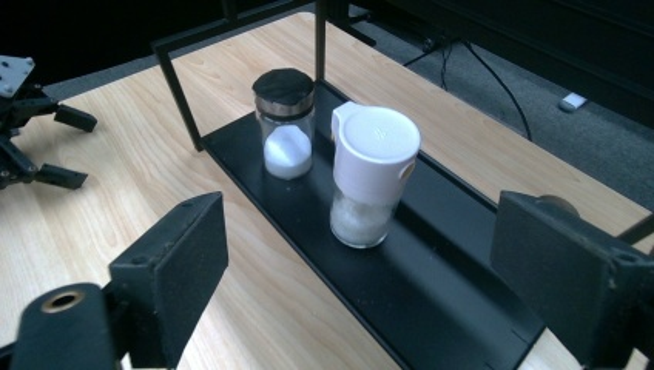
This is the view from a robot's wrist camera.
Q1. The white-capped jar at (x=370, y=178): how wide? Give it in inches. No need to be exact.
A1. approx. 2in

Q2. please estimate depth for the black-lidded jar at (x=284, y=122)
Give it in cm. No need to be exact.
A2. approx. 31cm

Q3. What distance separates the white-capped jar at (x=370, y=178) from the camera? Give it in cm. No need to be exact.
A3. approx. 24cm

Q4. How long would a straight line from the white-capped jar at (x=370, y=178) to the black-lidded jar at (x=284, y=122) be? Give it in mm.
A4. approx. 115mm

